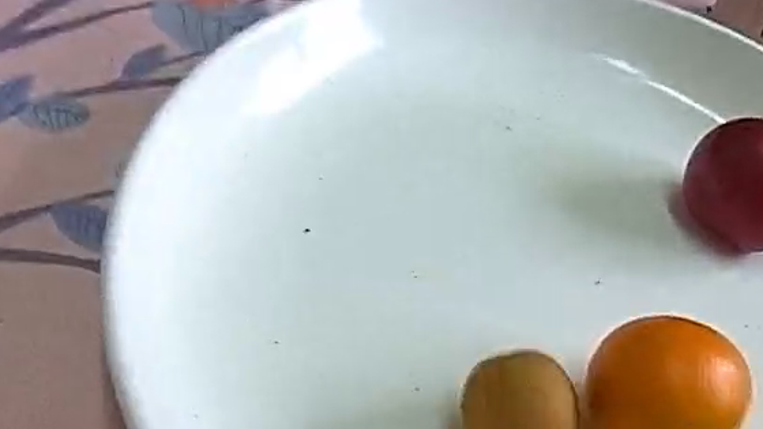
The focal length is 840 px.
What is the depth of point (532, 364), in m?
0.180
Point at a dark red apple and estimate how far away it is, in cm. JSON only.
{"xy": [747, 180], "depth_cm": 23.5}
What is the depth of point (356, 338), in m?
0.211
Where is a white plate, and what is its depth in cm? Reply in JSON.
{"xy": [421, 173], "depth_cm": 25.4}
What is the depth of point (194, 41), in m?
0.293
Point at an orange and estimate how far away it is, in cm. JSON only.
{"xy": [664, 383], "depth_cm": 17.8}
